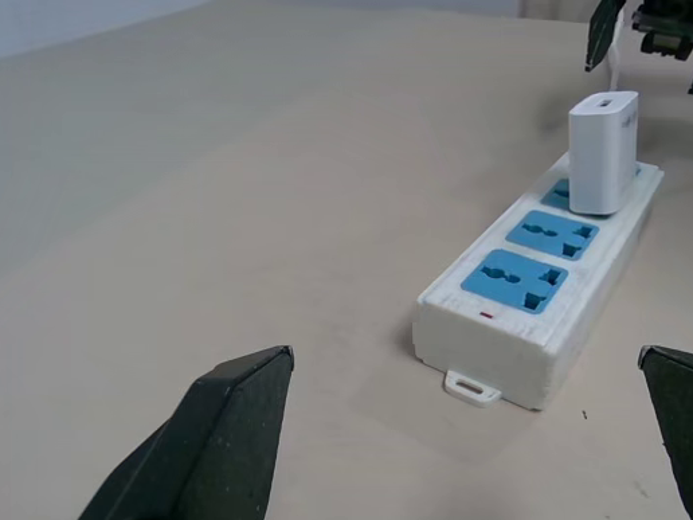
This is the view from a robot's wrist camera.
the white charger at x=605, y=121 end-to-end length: 2.2 inches
